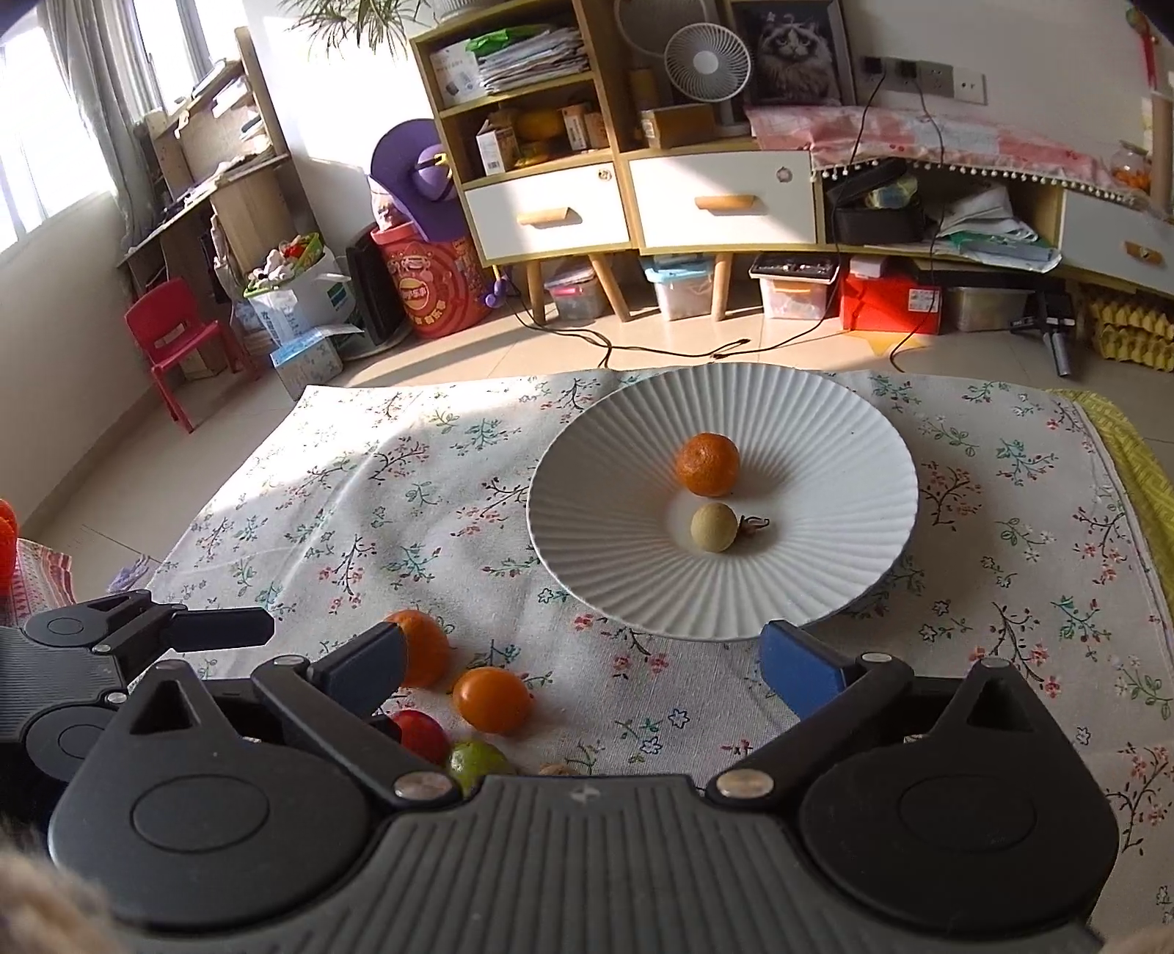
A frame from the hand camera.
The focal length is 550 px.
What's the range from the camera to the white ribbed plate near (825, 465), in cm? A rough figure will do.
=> 29 cm
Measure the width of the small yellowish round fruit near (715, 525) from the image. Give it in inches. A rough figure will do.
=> 1 in
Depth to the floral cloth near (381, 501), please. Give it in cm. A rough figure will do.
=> 40 cm
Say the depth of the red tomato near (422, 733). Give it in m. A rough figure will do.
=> 0.23 m
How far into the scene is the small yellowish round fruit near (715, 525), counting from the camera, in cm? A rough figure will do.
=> 28 cm
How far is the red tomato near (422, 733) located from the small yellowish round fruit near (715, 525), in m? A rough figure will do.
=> 0.18 m
